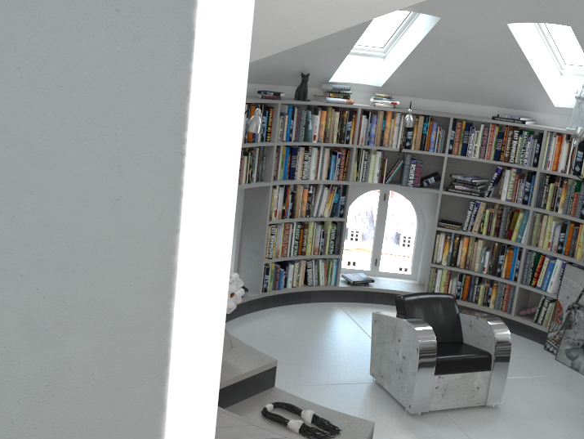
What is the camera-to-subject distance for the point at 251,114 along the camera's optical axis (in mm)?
6445

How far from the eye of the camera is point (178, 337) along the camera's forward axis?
219 centimetres

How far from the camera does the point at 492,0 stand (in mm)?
5892

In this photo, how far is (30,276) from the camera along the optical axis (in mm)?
2020

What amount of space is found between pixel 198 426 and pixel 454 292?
222 inches

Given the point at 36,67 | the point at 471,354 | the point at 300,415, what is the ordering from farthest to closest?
the point at 471,354, the point at 300,415, the point at 36,67

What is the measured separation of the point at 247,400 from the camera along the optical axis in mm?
4185

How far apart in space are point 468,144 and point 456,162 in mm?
391

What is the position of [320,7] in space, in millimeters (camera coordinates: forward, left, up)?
(3448, -137, 1012)

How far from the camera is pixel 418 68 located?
7.01 m

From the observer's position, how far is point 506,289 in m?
7.29

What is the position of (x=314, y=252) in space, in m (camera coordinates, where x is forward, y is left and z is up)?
(7.39, -0.23, -0.33)

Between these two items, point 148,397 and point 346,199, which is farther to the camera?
point 346,199

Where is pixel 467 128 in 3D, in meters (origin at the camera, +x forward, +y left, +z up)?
(7.20, -1.75, 0.90)

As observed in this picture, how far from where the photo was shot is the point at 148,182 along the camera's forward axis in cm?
205

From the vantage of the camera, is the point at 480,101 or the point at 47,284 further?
the point at 480,101

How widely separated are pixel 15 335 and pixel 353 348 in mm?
4658

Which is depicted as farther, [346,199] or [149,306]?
[346,199]

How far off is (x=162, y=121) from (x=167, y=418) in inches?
36.3

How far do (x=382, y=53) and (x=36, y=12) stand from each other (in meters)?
5.74

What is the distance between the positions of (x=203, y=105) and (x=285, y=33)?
1.82 meters

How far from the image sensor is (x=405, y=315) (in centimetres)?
570

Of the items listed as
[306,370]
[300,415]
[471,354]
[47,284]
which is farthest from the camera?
[306,370]
